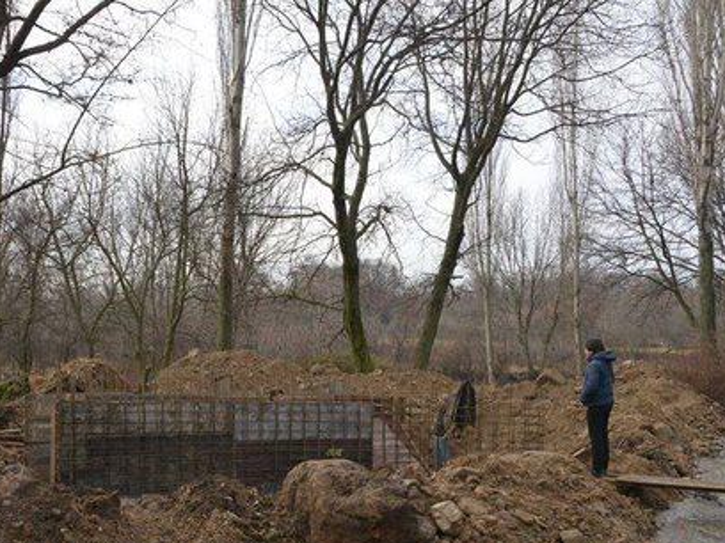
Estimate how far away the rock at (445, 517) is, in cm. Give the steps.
Endpoints: (430, 515), (464, 515)
Physical size ~ 26.9 cm
Apparent size = 464 - 430 = 34 px
Focal length ~ 840 px
Distance from the camera = focal length * physical size / apparent size = 840 * 26.9 / 34 = 664.6 cm
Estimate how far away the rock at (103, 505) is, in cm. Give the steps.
Endpoints: (84, 505), (121, 505)
Physical size ~ 28.7 cm
Apparent size = 121 - 84 = 37 px
Distance from the camera = focal length * physical size / apparent size = 840 * 28.7 / 37 = 651.6 cm
